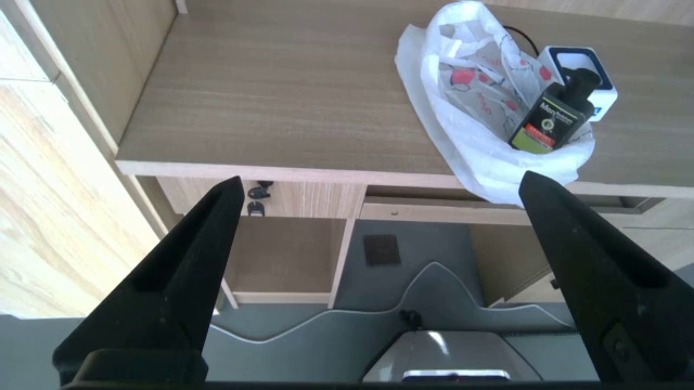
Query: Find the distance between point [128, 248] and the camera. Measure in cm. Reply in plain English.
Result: The camera sees point [128, 248] at a depth of 61.8 cm.
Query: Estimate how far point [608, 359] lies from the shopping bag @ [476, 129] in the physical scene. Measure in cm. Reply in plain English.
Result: As the crow flies, the shopping bag @ [476, 129] to point [608, 359] is 38.5 cm.
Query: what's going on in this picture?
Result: a gripper is held over a wooden desk with some things on top, and there are open compartments and a grey floor with a white cable below.
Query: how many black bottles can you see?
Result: there's one black bottle.
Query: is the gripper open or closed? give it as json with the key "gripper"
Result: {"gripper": "open"}
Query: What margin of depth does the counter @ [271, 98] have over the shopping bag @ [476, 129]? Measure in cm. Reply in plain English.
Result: Along the optical axis, the counter @ [271, 98] is offset behind the shopping bag @ [476, 129] by 8.0 cm.
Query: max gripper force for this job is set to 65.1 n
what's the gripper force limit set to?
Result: the gripper force limit is 65.1 n.
